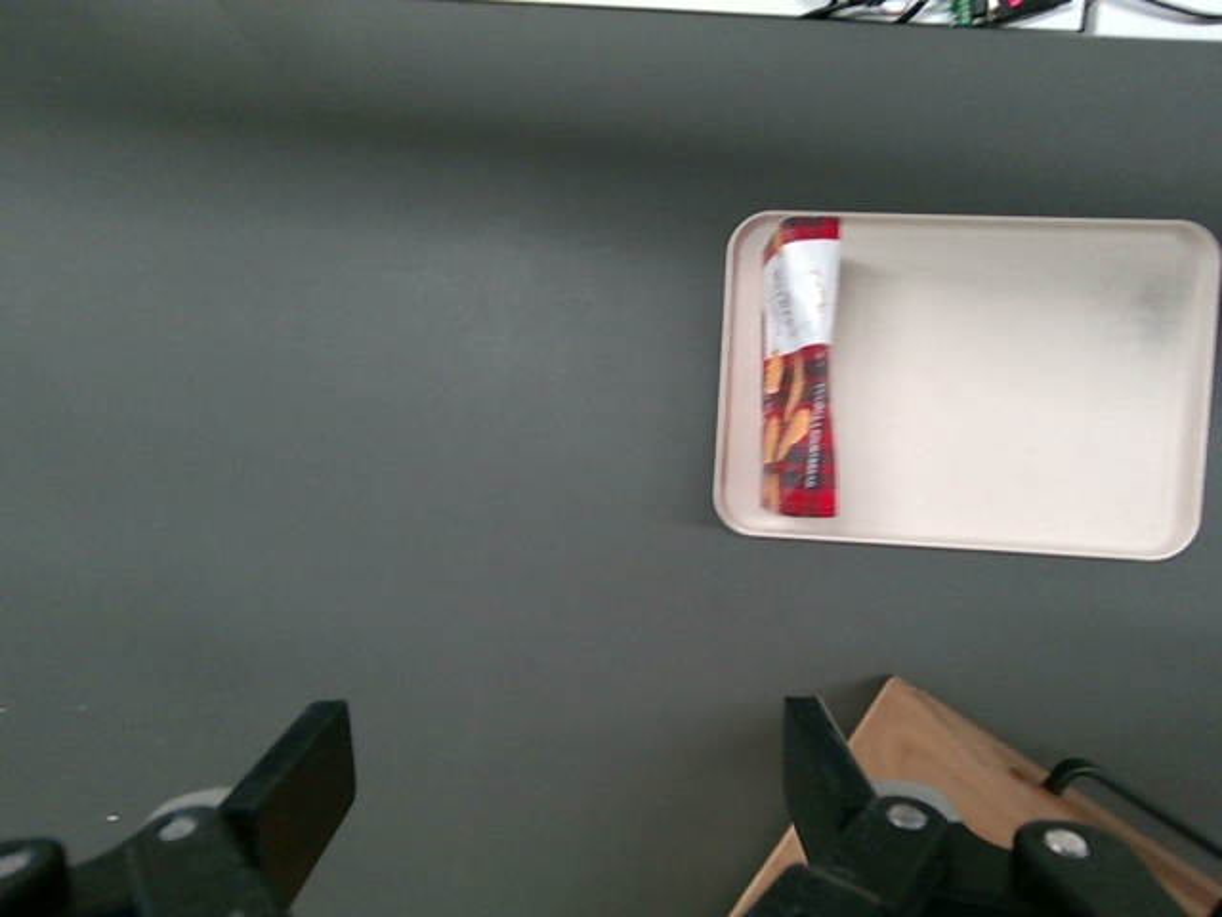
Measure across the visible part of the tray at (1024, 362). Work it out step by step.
Physical size ≈ 26.4 cm
Opposite edges: (957, 546), (976, 218)
Size in pixels = √((976 − 957)² + (546 − 218)²) = 329 px
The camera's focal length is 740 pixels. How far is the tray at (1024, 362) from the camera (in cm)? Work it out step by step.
Depth = focal length × physical size ÷ size in pixels = 740 × 26.4 ÷ 329 = 59.4 cm
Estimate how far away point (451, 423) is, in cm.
64.8
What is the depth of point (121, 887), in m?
0.10
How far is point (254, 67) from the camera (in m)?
0.66
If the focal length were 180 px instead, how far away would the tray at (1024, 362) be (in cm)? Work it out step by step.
Depth = focal length × physical size ÷ size in pixels = 180 × 26.4 ÷ 329 = 14.4 cm
